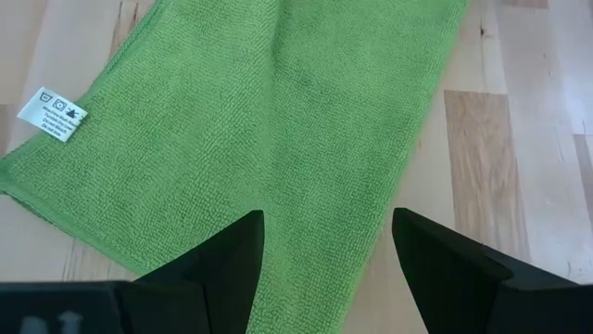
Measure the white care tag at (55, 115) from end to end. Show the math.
True span ≈ 3.3 cm
Opposite edges: (29, 100), (77, 127)
Apparent span = sqrt((77 - 29)^2 + (127 - 100)^2) = 55 px
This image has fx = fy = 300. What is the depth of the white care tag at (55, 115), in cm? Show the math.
Depth = focal length * true span / apparent span = 300 * 3.3 / 55 = 18.0 cm
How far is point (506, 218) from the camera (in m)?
0.183
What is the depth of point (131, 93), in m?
0.181
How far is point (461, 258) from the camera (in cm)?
6.7
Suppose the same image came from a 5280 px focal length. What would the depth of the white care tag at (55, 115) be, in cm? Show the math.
Depth = focal length * true span / apparent span = 5280 * 3.3 / 55 = 316.8 cm
